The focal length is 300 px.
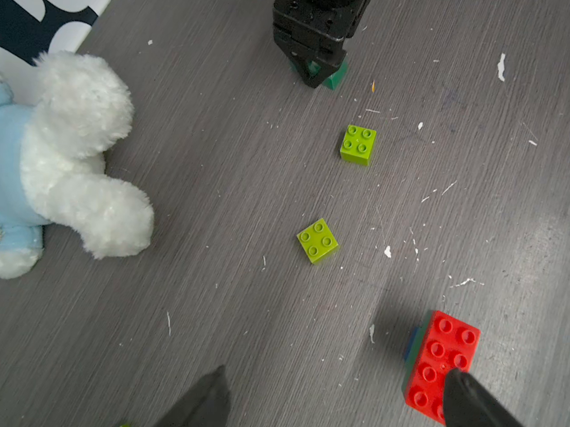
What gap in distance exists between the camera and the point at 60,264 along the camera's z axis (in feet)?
1.310

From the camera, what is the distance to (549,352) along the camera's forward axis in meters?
0.230

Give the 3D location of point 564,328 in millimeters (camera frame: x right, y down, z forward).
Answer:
(249, 97, 231)

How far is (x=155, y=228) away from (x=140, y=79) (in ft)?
0.679

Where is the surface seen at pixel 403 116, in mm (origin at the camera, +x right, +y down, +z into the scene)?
(136, -102, 327)

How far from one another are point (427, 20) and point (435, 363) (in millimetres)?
367

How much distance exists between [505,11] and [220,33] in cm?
36.4

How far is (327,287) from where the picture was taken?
0.301 metres

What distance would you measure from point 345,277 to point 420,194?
0.113 metres

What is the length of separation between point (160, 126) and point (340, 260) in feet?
0.933

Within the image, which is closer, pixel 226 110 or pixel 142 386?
pixel 142 386

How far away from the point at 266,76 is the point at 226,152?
0.106 metres

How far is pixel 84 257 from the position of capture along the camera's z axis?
0.393 metres

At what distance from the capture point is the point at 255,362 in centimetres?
30.2

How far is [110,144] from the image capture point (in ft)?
1.110

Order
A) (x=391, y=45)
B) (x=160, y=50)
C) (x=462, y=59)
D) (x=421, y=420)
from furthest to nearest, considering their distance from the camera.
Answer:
(x=160, y=50)
(x=391, y=45)
(x=462, y=59)
(x=421, y=420)

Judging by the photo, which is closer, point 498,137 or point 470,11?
point 498,137

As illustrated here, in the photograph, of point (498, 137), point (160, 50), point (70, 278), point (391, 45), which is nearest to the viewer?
point (498, 137)

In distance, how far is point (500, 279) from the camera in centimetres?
25.6

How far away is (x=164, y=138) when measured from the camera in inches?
16.17

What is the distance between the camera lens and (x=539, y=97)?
29.1 cm

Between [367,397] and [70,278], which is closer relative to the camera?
[367,397]

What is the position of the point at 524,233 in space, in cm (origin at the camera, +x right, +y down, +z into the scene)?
(23.3, 1.8, 26.0)
